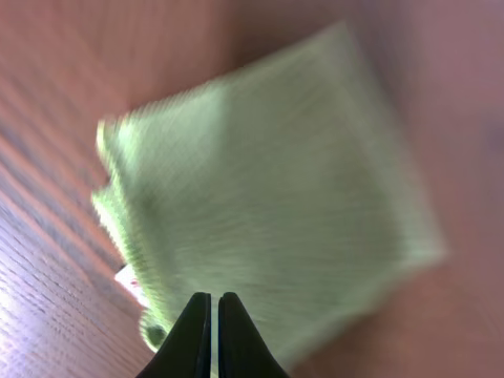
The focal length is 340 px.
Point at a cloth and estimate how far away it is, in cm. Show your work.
Position in the image: (259, 203)
Edges: (208, 82), (316, 343)
Span in pixels = sqrt((316 - 208)^2 + (343 - 82)^2) = 282 px
Real span: about 16.8 cm
Distance from the camera = focal length * real span / span in pixels = 340 * 16.8 / 282 = 20.3 cm
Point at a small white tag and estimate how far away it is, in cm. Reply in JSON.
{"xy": [124, 277], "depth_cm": 17.1}
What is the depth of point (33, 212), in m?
0.16
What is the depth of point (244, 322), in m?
0.07
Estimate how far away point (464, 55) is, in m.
0.23
